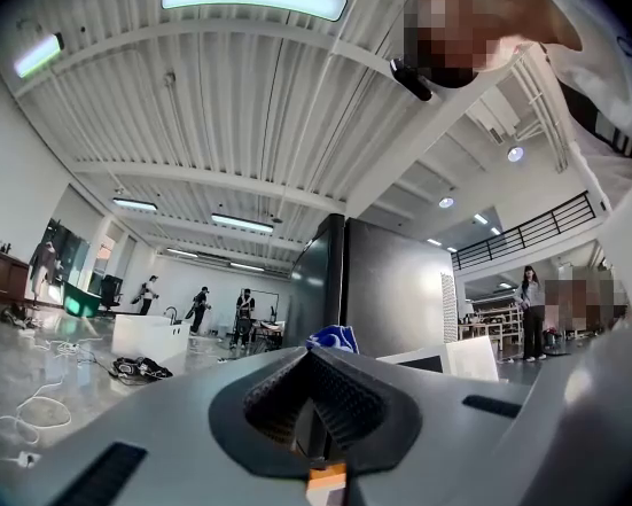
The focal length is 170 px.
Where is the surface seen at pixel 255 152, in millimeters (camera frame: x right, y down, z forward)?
(-796, -1359, 2070)

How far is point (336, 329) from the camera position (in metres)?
0.24

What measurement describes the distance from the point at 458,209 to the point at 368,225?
5423 millimetres

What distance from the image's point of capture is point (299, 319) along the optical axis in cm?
40.9

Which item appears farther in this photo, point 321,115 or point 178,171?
point 178,171

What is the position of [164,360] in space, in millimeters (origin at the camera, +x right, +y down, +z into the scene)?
(-2438, 1717, 1919)

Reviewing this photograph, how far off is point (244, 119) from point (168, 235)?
4.75 metres

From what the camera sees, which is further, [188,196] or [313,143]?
[188,196]

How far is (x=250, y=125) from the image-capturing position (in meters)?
1.70

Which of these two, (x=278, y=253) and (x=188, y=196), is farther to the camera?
(x=278, y=253)

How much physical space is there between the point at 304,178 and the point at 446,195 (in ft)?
12.21

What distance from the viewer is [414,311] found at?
0.34 m

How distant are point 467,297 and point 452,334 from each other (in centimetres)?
652.0

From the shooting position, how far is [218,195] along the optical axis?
2.94 meters

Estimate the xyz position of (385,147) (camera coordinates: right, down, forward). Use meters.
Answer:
(0.849, -1.284, 1.866)

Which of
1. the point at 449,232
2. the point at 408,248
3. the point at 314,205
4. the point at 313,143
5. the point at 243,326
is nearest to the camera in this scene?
the point at 408,248

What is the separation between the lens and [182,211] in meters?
3.45

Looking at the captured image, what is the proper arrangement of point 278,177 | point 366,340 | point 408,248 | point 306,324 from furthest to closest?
point 278,177 > point 408,248 > point 306,324 > point 366,340

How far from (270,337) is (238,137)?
4.26 meters

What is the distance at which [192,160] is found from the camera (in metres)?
2.11

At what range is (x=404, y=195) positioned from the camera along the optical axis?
4.04 m

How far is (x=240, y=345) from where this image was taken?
13.212ft

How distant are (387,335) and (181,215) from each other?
16.133 ft
